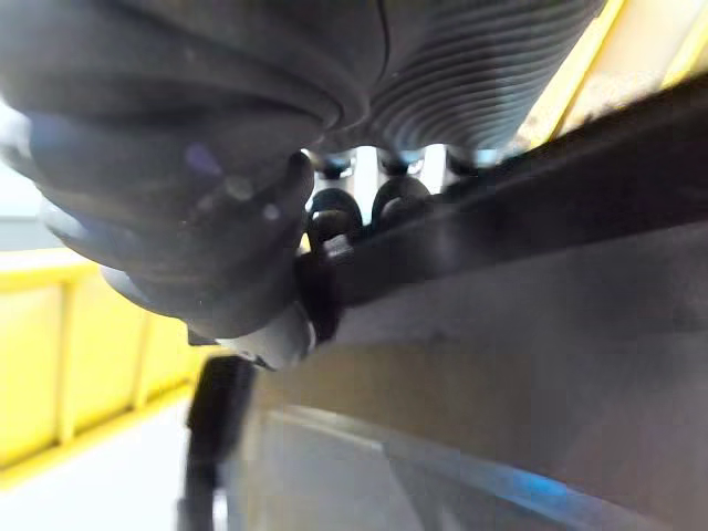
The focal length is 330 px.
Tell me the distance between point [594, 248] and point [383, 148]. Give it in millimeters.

56mm.

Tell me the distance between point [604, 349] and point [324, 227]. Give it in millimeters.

82mm.

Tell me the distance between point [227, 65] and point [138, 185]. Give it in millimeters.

18mm.

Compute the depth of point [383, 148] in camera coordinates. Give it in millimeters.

93mm.

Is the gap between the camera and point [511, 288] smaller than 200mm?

Yep.

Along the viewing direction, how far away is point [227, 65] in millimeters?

40mm.

